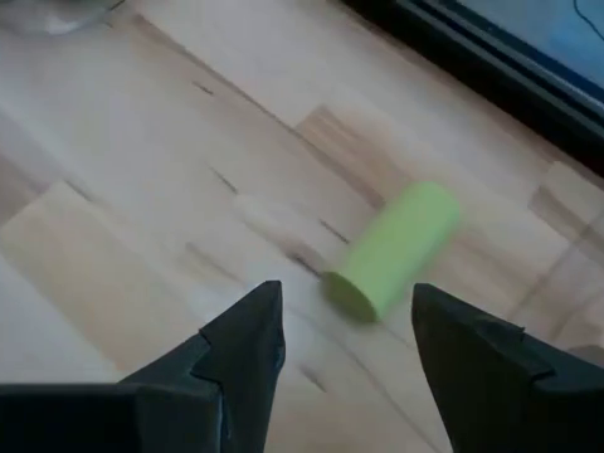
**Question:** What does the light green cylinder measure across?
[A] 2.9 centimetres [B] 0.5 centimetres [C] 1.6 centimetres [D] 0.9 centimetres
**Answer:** [A] 2.9 centimetres

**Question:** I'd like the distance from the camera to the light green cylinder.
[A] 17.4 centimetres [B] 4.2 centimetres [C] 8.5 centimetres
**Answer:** [A] 17.4 centimetres

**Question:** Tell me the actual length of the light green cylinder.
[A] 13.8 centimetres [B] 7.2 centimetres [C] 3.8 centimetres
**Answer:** [B] 7.2 centimetres

